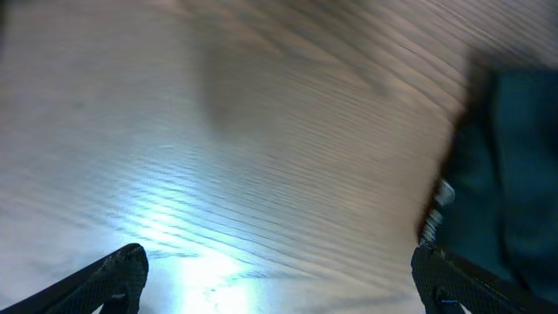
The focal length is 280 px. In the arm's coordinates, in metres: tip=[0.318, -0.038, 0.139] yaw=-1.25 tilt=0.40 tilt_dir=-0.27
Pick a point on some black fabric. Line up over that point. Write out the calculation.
Black fabric: at (497, 229)
Where the gripper would land: (240, 174)
Offset right in the image ≈ 0.244 m
Offset up in the image ≈ -0.057 m
Image right, in the arm's axes = (cos(yaw), sin(yaw)) = (cos(-1.25), sin(-1.25)) = (0.315, -0.949)
Image up, in the arm's axes = (-sin(yaw), cos(yaw)) = (0.949, 0.315)
Move = offset right × image right + offset up × image up = 0.244 × (0.315, -0.949) + (-0.057) × (0.949, 0.315) = (0.023, -0.250) m
Goal = tip + move = (0.318, -0.038) + (0.023, -0.250) = (0.341, -0.288) m
Length of the move = √(0.023² + (-0.250)²) = 0.251 m
Lined up before the move (within 0.02 m)? 0.251 ≥ 0.02, so no
